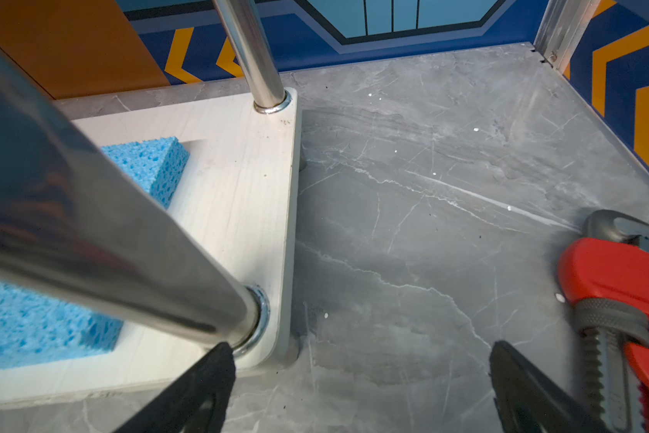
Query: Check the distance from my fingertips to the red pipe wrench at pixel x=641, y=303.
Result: 16.1 cm
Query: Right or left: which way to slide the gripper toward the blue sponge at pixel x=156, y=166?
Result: left
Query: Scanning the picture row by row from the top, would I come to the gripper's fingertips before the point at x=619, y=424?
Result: yes
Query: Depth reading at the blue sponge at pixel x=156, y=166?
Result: 15.9 cm
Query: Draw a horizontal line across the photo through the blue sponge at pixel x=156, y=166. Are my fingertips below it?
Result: yes
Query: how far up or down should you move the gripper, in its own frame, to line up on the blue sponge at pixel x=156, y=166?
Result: up by 3.8 cm
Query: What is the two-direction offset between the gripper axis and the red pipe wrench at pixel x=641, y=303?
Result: right by 15.3 cm, then down by 2.0 cm
